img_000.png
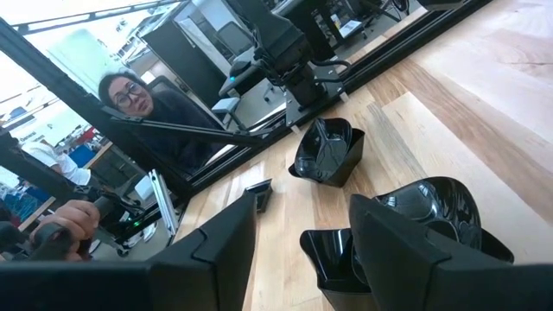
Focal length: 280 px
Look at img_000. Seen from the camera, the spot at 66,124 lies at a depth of 293cm.
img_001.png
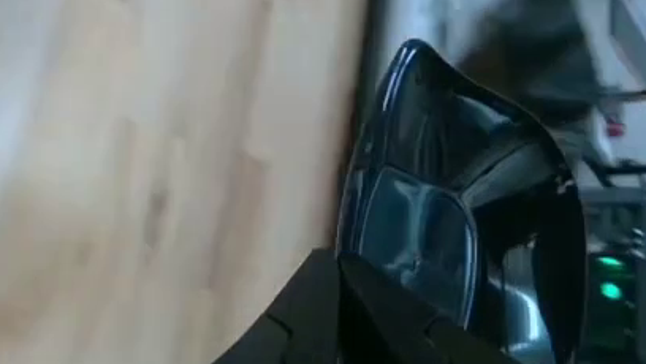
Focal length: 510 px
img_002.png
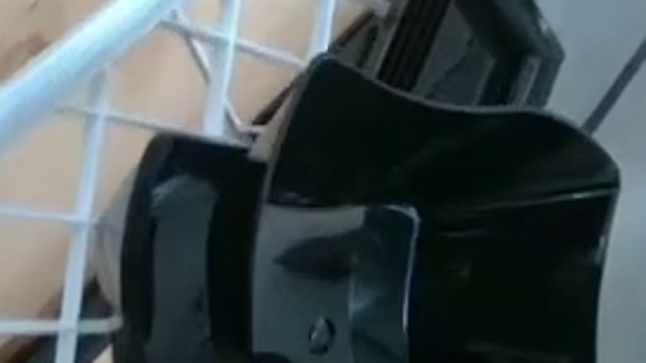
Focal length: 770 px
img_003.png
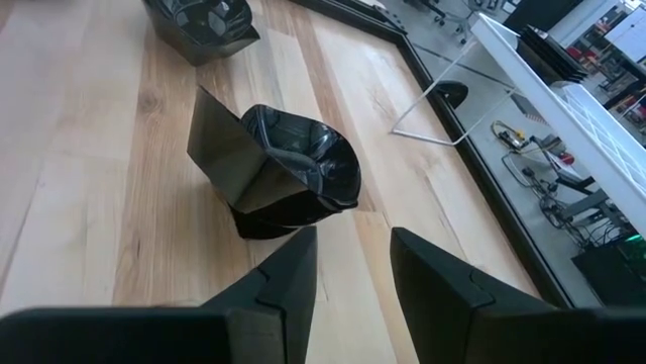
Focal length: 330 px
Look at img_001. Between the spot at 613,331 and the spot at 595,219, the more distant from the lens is the spot at 595,219.
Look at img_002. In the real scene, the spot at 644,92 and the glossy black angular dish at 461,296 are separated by 317cm, point to point.
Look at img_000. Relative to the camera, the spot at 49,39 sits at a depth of 250cm.
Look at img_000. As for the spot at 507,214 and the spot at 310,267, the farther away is the spot at 310,267.
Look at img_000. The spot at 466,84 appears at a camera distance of 33cm.
